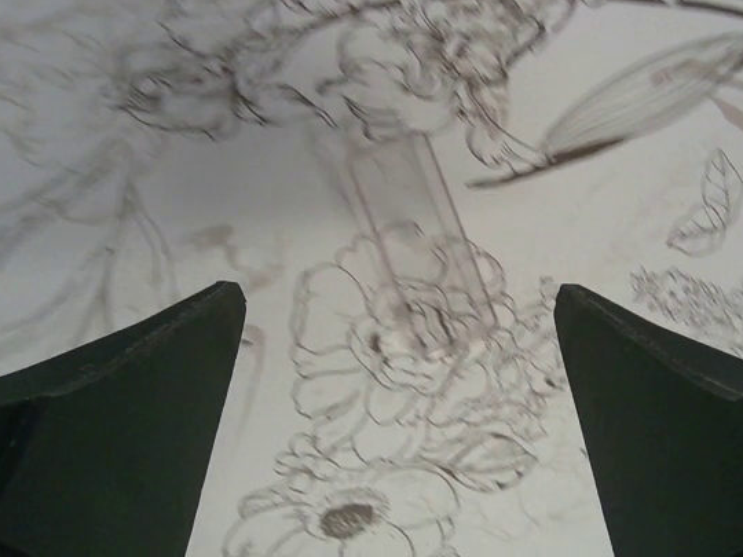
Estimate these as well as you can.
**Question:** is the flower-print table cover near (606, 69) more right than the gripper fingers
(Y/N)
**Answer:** Y

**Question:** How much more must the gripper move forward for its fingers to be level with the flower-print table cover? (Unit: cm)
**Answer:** 16.4 cm

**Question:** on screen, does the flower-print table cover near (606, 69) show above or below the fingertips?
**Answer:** above

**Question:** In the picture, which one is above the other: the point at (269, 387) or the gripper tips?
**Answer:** the gripper tips

